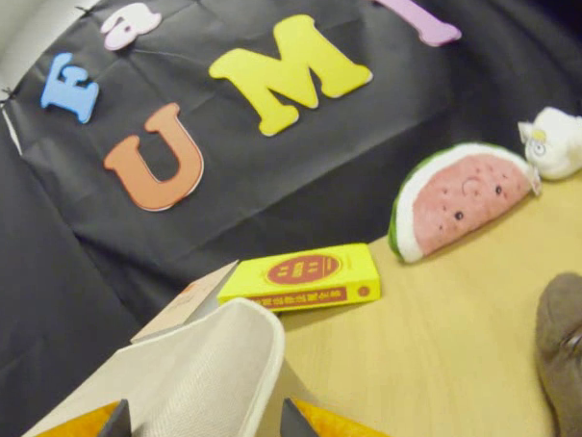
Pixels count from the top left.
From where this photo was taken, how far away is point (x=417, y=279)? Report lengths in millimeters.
Estimated at 459 mm.
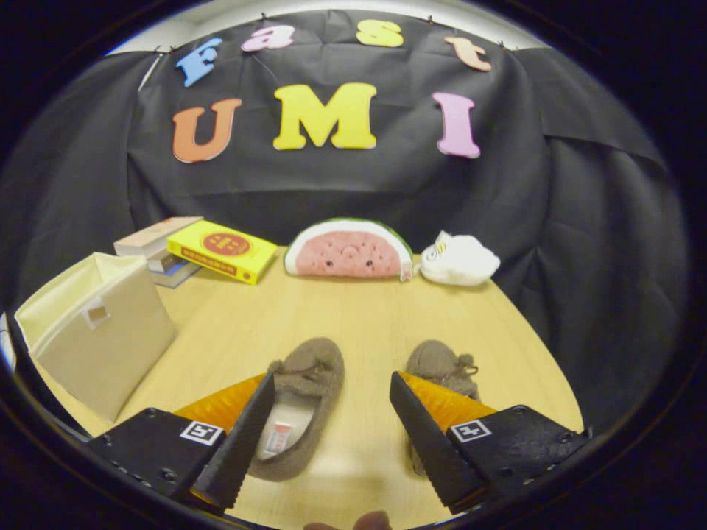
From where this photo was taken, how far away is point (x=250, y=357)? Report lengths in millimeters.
Estimated at 304 mm.
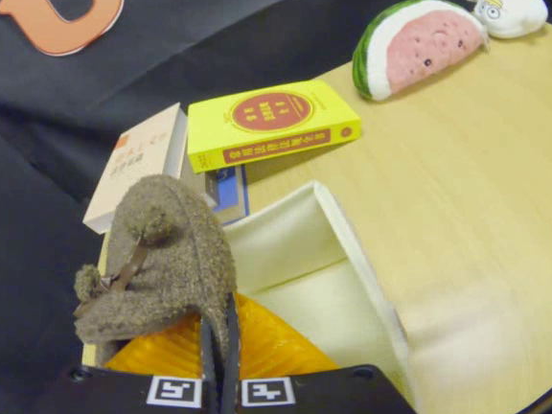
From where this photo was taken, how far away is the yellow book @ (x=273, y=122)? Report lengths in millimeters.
Estimated at 448 mm.
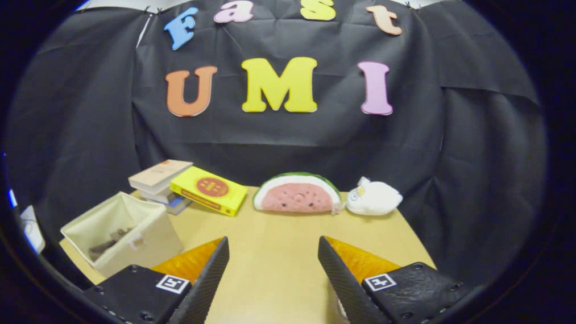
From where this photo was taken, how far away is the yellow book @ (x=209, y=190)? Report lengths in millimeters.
Estimated at 609 mm.
